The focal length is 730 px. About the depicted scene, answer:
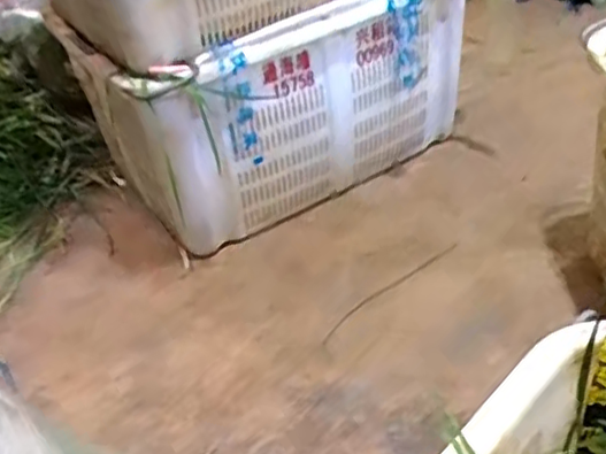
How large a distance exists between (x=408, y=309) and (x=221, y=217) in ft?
1.18

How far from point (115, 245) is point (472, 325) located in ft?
2.24

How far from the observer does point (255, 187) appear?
1.24 metres

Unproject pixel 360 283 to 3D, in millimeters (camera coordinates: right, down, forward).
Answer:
(94, 92, 1185)

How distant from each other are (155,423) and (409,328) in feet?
1.29

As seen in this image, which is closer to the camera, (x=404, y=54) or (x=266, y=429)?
(x=266, y=429)

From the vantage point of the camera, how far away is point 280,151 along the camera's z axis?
1226mm

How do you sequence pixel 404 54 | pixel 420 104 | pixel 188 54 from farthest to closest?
1. pixel 420 104
2. pixel 404 54
3. pixel 188 54

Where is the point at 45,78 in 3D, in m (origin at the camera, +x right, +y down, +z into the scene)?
(-0.594, -0.342, 1.669)

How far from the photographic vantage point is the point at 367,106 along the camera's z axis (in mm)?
1287

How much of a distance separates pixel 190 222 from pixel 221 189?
0.331 ft

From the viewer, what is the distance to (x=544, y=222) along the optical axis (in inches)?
49.89

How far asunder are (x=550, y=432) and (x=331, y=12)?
0.78 metres

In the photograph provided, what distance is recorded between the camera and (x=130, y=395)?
3.419 ft

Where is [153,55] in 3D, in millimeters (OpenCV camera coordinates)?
(-217, -249, 1048)

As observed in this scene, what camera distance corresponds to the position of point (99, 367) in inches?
43.09

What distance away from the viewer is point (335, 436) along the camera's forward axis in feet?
3.19

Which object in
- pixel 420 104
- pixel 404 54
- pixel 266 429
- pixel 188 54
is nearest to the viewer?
pixel 266 429

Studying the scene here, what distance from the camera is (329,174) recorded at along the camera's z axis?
4.330ft

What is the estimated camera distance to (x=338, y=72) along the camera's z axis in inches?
47.78

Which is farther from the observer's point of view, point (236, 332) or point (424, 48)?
point (424, 48)

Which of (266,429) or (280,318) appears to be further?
(280,318)

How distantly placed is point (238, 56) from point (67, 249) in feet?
1.74
